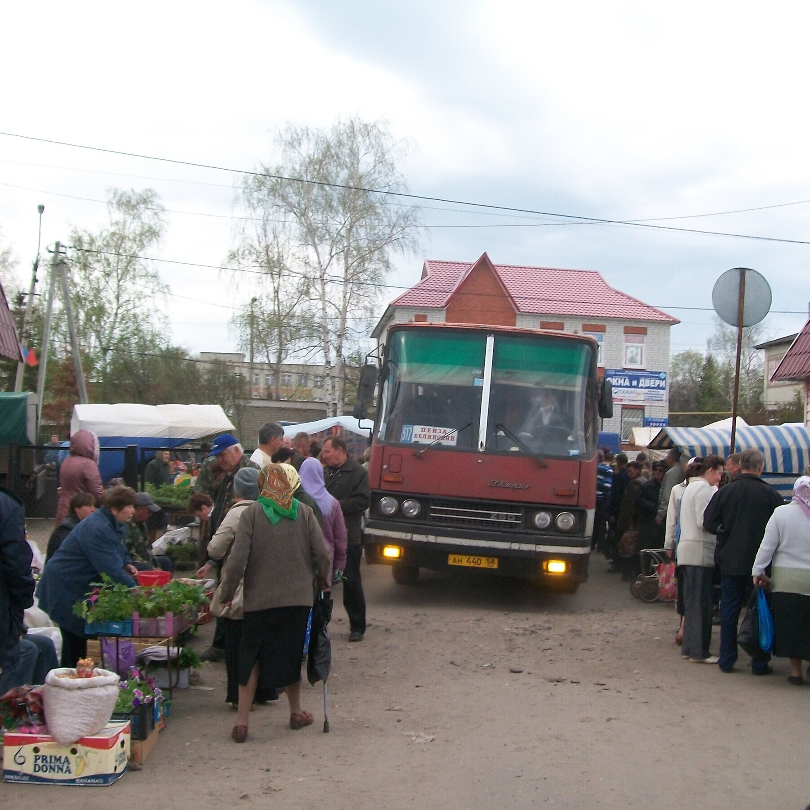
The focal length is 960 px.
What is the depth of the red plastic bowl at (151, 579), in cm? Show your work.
Edge pixels: (136, 579), (171, 576)
Actual size ≈ 27.4 cm
Size in the image = √((171 - 136)² + (579 - 576)²) = 35 px
Depth = focal length · actual size / size in the image = 960 · 27.4 / 35 = 751.5 cm
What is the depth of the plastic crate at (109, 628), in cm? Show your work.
Edge pixels: (84, 629), (132, 627)
Actual size ≈ 31.0 cm
Size in the image = √((132 - 84)² + (629 - 627)²) = 48 px
Depth = focal length · actual size / size in the image = 960 · 31.0 / 48 = 620.0 cm
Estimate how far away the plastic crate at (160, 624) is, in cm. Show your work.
Edge pixels: (132, 627), (190, 624)
Actual size ≈ 37.6 cm
Size in the image = √((190 - 132)² + (627 - 624)²) = 58 px
Depth = focal length · actual size / size in the image = 960 · 37.6 / 58 = 622.3 cm
